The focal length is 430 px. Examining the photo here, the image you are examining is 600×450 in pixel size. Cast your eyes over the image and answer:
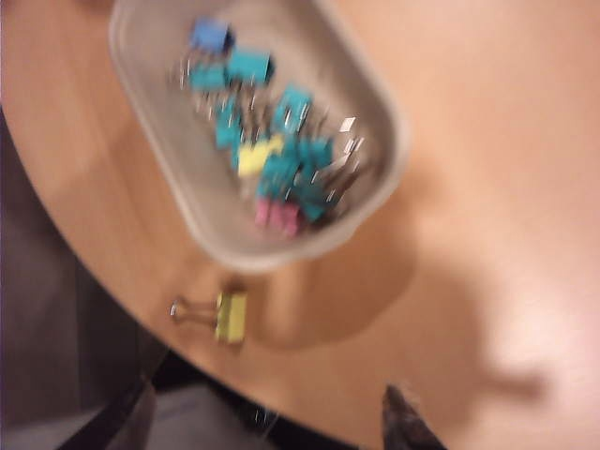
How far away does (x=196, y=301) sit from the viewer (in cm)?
26.1

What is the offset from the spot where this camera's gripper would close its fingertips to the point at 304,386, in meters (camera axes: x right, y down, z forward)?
(0.008, 0.052, 0.138)

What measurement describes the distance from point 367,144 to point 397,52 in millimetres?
54

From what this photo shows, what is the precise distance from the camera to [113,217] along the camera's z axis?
0.941ft

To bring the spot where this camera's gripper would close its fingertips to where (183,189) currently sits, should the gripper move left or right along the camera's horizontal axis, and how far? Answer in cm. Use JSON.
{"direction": "left", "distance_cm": 4.9}

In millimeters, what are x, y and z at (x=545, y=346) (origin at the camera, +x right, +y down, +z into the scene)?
(110, 56, 197)

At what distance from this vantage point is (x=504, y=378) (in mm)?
201

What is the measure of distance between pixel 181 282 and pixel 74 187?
0.110 meters

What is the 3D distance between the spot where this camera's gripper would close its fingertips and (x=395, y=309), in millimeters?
137

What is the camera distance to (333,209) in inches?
8.90

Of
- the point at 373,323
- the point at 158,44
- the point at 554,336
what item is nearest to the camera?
the point at 554,336

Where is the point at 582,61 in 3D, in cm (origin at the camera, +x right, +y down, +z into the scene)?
(13.2, -7.7, 20.3)

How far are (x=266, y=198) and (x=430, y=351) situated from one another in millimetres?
116

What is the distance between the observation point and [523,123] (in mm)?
209

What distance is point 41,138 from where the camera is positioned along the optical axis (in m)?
0.315

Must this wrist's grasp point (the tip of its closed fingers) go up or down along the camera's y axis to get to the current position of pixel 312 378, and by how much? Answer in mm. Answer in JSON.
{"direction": "down", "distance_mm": 47}

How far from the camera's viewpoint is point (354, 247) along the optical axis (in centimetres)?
23.1

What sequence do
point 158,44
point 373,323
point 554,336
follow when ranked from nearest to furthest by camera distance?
point 554,336 → point 373,323 → point 158,44

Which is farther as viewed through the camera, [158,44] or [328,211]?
[158,44]

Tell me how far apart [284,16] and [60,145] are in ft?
0.607

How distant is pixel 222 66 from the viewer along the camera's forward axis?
0.255 metres

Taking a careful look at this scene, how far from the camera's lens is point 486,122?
8.45 inches

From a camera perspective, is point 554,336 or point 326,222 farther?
point 326,222

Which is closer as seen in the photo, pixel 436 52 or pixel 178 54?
pixel 436 52

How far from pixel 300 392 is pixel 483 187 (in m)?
0.144

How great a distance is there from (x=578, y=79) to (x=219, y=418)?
707mm

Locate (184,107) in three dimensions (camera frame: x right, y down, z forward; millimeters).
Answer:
(-69, -66, 244)
